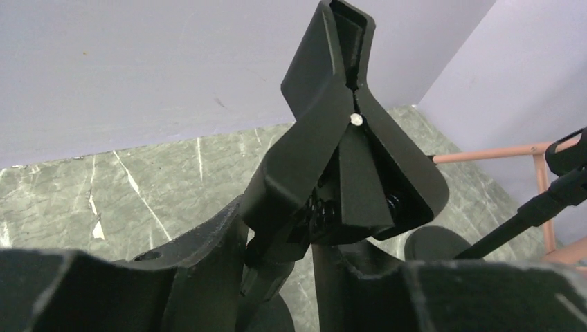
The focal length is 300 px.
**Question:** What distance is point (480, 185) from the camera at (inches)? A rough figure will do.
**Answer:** Around 21 inches.

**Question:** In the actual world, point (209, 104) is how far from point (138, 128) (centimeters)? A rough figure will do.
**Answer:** Around 8 centimeters, point to point.

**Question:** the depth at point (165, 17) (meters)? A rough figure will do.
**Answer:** It's roughly 0.25 meters from the lens.

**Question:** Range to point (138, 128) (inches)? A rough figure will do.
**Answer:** Looks like 12 inches.

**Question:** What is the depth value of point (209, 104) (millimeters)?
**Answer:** It's 344 millimeters away.

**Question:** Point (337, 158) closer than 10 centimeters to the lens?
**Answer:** Yes

